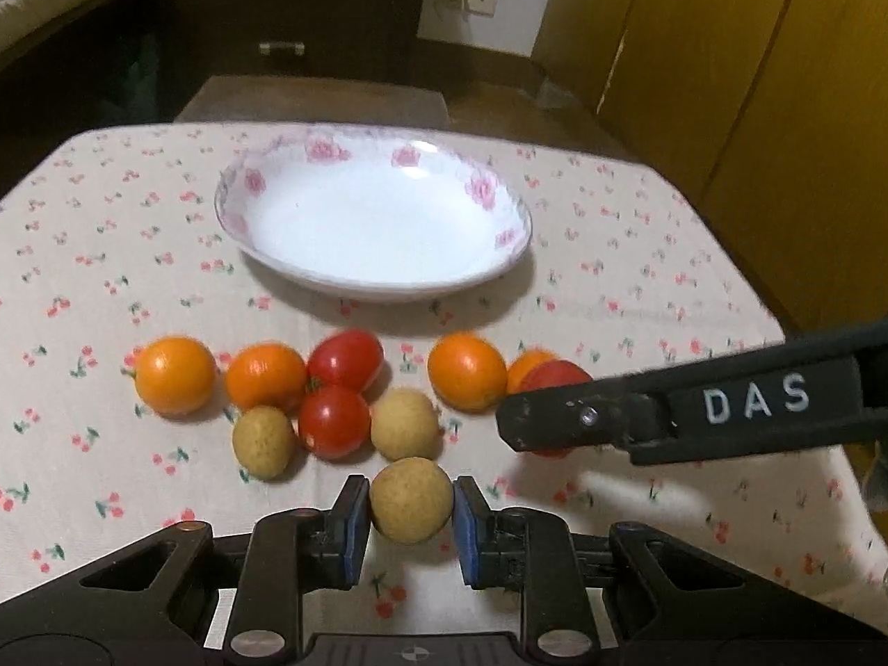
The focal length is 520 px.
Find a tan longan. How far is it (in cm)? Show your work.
Location: (412, 500)
Edge pixels: (406, 458), (418, 543)
Size in pixels = sqrt((418 - 406)^2 + (543 - 458)^2) = 86 px
Real size ≈ 2.6 cm
Distance from the camera = focal length * real size / size in pixels = 520 * 2.6 / 86 = 15.7 cm
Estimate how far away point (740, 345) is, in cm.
31.2
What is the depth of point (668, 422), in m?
0.095
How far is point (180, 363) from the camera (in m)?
0.193
